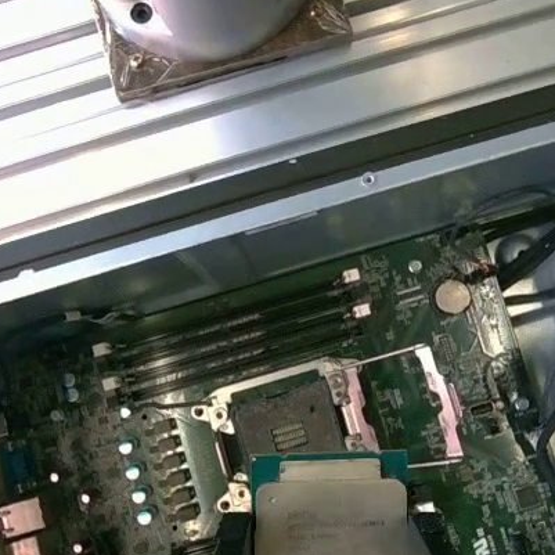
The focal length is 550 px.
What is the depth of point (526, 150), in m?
0.180
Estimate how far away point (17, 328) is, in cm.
27.0
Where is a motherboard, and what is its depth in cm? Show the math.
Position in the image: (381, 349)
Edges: (5, 541), (533, 400)
Apparent span = sqrt((533 - 5)^2 + (541 - 400)^2) = 547 px
Physical span: about 30.3 cm
Distance from the camera = focal length * physical span / apparent span = 550 * 30.3 / 547 = 30.5 cm
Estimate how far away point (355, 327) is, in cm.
31.7
